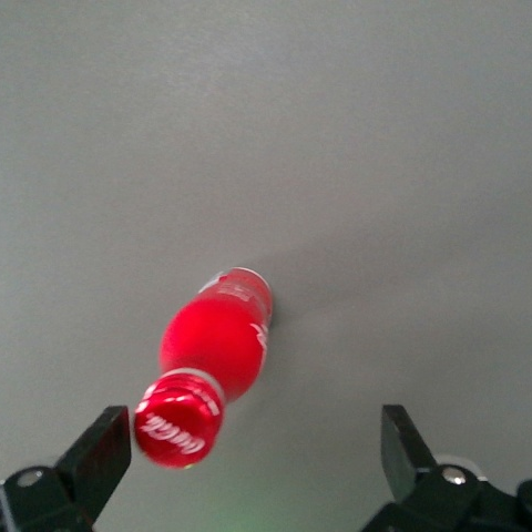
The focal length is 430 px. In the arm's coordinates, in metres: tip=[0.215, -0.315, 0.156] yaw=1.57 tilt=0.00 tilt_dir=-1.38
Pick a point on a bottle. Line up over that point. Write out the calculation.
Bottle: pixel (214, 340)
Going straight down, the gripper lands at: (255, 386)
Offset right in the picture ≈ -0.016 m
Offset up in the picture ≈ 0.021 m
Picture right, in the arm's axes = (cos(yaw), sin(yaw)) = (cos(1.57), sin(1.57)) = (0.001, 1.000)
Picture up, in the arm's axes = (-sin(yaw), cos(yaw)) = (-1.000, 0.001)
Move = offset right * picture right + offset up * picture up = -0.016 * (0.001, 1.000) + 0.021 * (-1.000, 0.001) = (-0.021, -0.016) m
New position = tip + move = (0.215, -0.315) + (-0.021, -0.016) = (0.194, -0.331) m
Length of the move = sqrt((-0.021)^2 + (-0.016)^2) = 0.026 m
Already lined up (within 0.02 m)? 0.026 >= 0.02, so no
